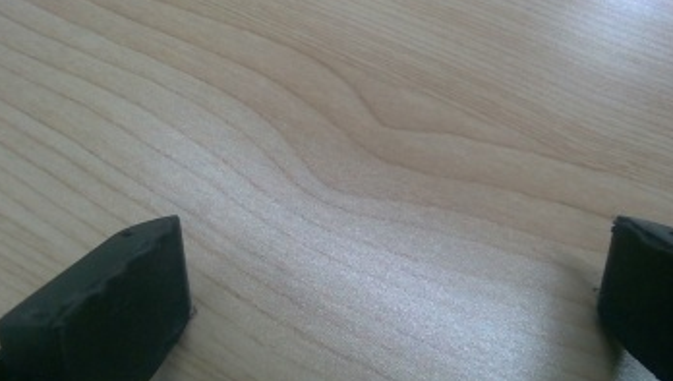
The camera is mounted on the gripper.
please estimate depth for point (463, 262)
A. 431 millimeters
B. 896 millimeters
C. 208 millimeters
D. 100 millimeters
D.
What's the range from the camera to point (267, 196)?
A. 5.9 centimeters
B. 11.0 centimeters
B.
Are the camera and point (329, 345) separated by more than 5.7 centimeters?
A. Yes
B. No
A.
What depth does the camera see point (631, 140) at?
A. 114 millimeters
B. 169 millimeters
A.
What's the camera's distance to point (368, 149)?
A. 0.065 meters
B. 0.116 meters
B.
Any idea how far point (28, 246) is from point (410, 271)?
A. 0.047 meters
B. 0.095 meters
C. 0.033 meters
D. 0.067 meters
B.
